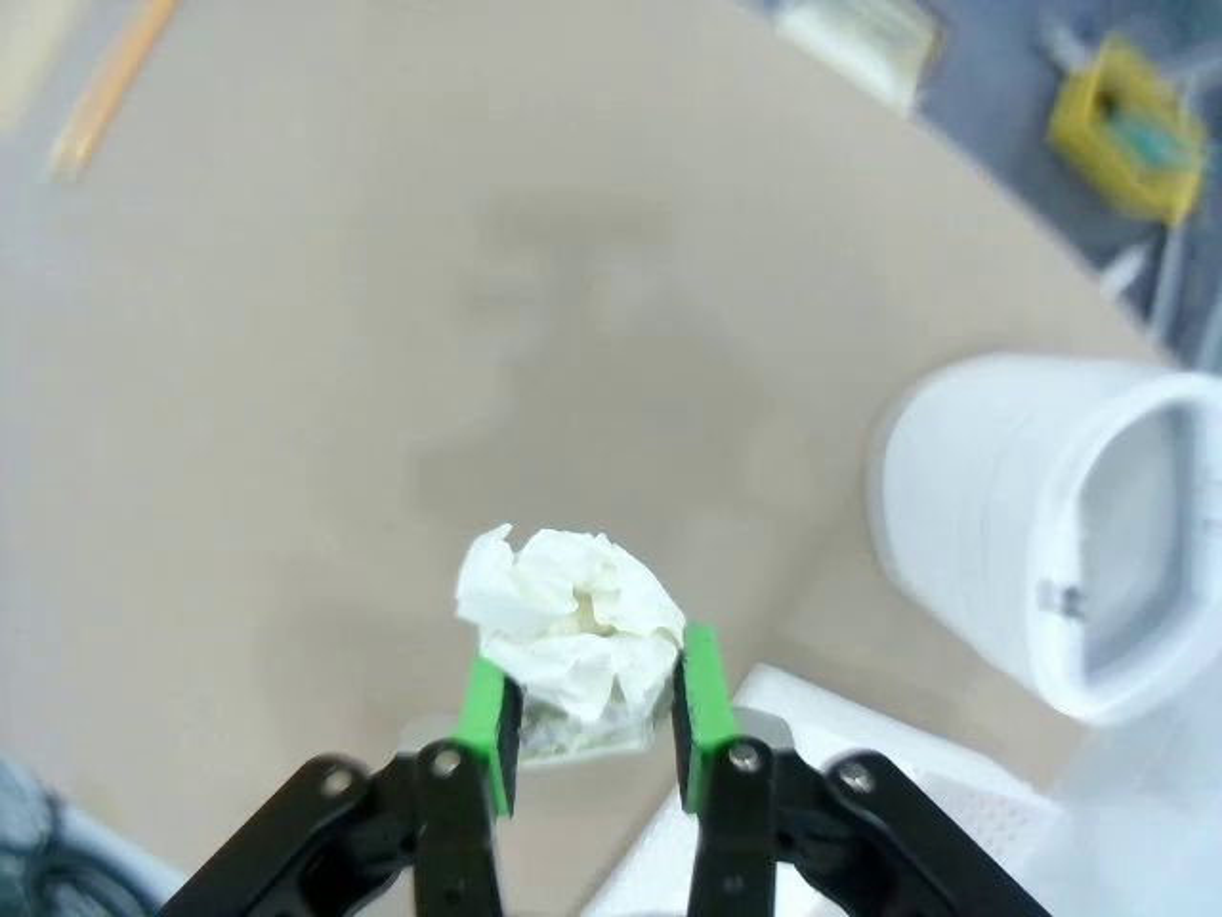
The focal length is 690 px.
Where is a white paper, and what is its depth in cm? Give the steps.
Location: (569, 612)
Edge pixels: (501, 667), (664, 593)
Apparent size = sqrt((664 - 501)^2 + (667 - 593)^2) = 179 px
Real size: about 3.4 cm
Depth = focal length * real size / apparent size = 690 * 3.4 / 179 = 13.1 cm
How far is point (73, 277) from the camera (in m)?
0.271
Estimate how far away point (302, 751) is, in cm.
33.4
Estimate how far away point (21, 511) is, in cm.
29.1
